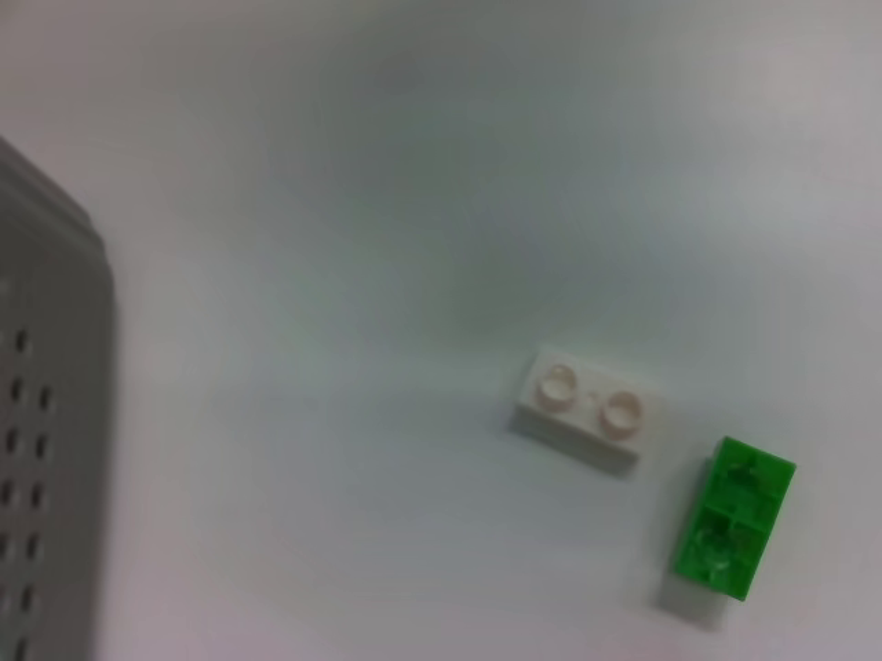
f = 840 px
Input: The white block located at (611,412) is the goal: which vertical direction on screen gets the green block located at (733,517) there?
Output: up
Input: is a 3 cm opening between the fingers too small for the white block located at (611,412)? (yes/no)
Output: No
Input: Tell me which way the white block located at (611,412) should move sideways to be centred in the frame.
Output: left
